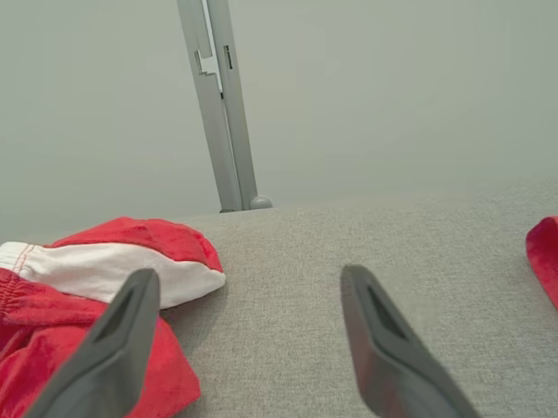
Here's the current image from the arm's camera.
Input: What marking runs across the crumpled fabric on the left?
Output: a wide white band
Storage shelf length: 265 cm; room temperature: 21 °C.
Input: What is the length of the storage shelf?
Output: 265 cm
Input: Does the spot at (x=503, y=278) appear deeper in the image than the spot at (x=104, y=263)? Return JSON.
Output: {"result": true}
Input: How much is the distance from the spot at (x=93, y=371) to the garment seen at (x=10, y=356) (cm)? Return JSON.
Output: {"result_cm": 19.0}
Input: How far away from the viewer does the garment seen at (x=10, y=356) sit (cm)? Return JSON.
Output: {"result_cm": 22.2}
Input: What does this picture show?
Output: A gripper's two fingers reach over a grey surface with crumpled fabric on the left, part of another item at the right edge, and a pale panel with a metal upright behind.
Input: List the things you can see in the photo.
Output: red and white cloth, another red item, grey surface, metal post, gripper fingers
